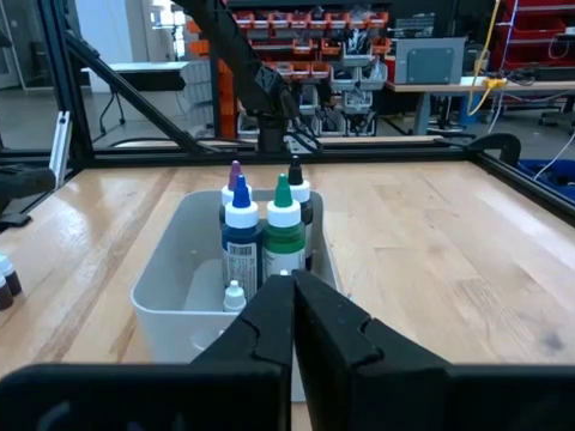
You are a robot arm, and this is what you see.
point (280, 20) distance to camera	2.085 meters.
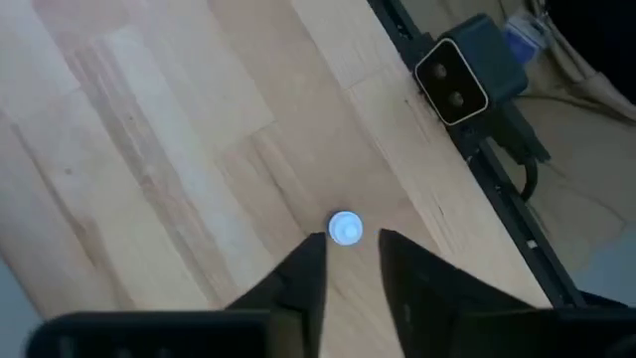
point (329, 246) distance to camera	0.201 meters.
